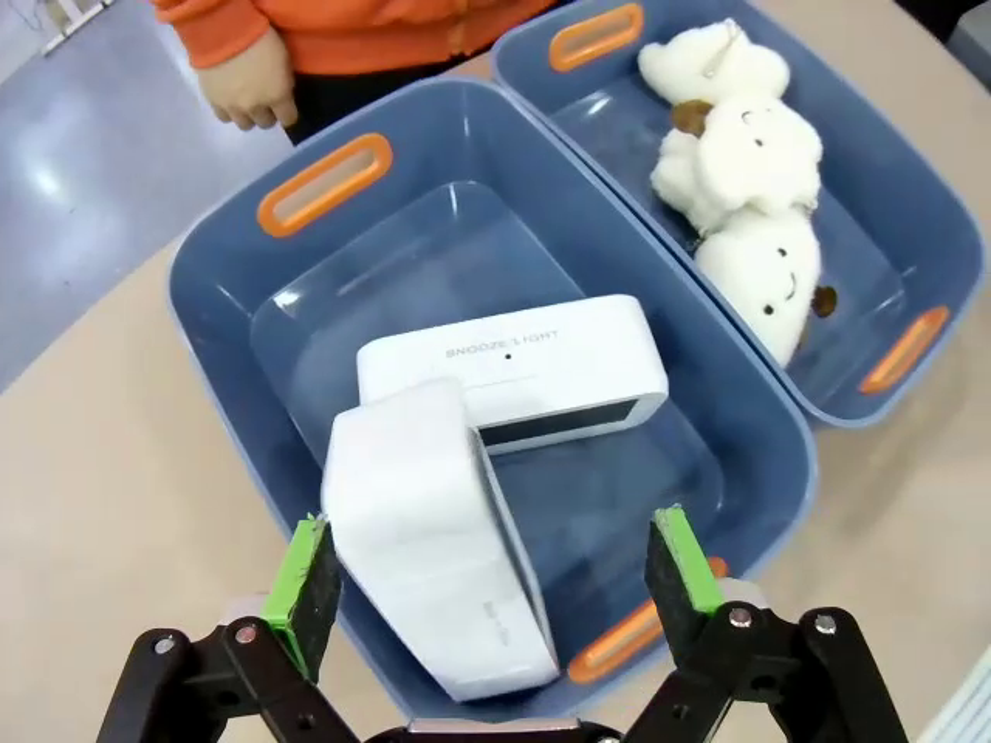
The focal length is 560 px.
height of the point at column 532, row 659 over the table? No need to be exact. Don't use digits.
three inches
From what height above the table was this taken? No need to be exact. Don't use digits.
twelve inches
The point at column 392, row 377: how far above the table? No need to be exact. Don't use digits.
three inches
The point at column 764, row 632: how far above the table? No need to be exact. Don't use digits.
eight inches
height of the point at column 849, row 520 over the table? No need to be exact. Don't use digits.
zero inches
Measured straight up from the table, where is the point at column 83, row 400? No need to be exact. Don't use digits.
zero inches
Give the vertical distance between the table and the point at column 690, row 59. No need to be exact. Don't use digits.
two inches
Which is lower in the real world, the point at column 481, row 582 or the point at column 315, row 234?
the point at column 315, row 234
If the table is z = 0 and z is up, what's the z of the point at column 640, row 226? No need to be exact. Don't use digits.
four inches
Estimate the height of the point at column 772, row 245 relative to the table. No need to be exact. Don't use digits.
three inches
